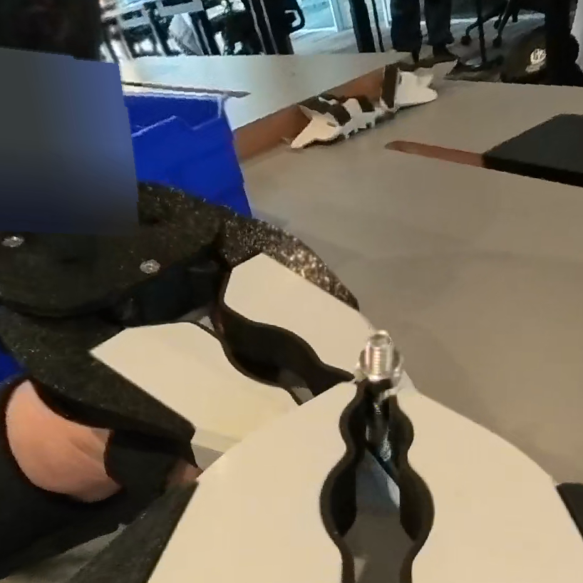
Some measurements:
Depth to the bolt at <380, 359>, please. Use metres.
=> 0.129 metres, roughly.
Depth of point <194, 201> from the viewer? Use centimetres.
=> About 21.5 centimetres from the camera.
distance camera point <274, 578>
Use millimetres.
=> That's 71 millimetres.
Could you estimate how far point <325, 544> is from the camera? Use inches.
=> 3.0 inches, roughly.
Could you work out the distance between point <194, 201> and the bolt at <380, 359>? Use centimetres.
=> That's roughly 10.9 centimetres.
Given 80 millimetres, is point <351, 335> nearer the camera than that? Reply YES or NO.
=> NO
